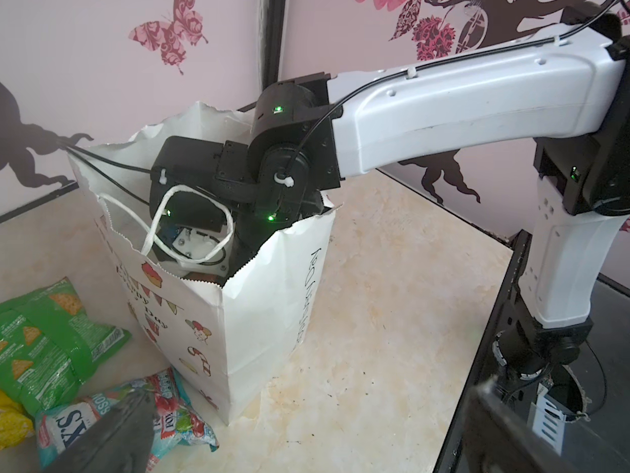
The green packet at pixel (34, 343) right of the gripper? Answer yes or no.
=> no
What distance lies between the white paper bag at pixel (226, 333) and the tips of the gripper?
=> roughly 18.5 cm
What forward advance puts the fingertips level with the green packet at pixel (34, 343)?
=> roughly 22.9 cm
